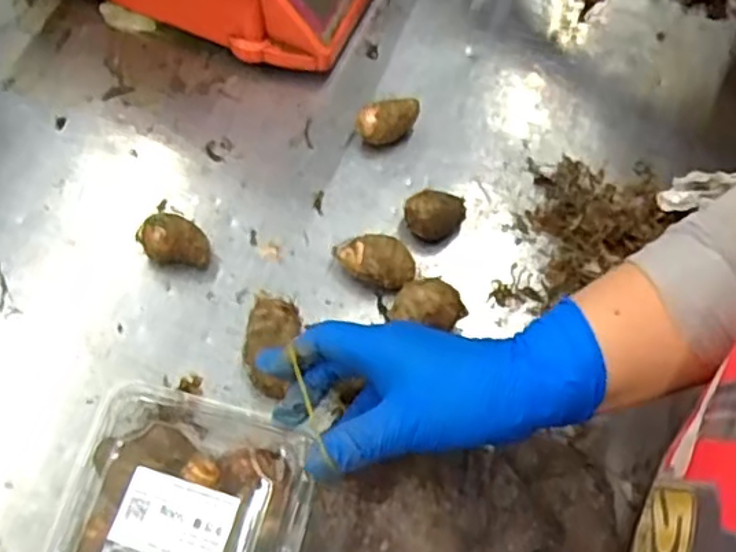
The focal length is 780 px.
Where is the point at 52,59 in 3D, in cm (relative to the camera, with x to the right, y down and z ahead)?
(-25.2, -17.3, 62.0)

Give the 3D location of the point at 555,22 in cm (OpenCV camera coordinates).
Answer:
(15.7, -21.3, 65.5)

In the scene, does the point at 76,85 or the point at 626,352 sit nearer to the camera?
the point at 626,352

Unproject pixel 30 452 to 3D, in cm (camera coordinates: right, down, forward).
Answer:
(-21.7, 11.4, 50.0)

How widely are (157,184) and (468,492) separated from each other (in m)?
0.315

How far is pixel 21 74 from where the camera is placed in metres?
0.617

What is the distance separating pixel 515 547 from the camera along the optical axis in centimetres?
42.6

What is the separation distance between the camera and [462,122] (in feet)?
1.998

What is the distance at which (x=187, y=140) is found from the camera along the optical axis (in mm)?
595

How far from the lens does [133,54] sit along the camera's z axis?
24.73 inches

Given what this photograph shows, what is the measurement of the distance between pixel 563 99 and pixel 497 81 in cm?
5.4

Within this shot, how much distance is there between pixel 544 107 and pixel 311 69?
7.34 inches

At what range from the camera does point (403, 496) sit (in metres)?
0.471

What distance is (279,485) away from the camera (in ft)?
1.405

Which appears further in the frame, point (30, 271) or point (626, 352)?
point (30, 271)

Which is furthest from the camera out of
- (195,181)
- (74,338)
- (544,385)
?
(195,181)

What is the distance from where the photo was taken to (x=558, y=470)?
475mm

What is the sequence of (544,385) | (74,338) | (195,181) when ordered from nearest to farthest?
(544,385) < (74,338) < (195,181)

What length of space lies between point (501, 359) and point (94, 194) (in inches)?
13.48

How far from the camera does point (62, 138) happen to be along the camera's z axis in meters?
0.598

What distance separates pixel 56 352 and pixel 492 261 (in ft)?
1.011

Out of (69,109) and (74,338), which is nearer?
(74,338)
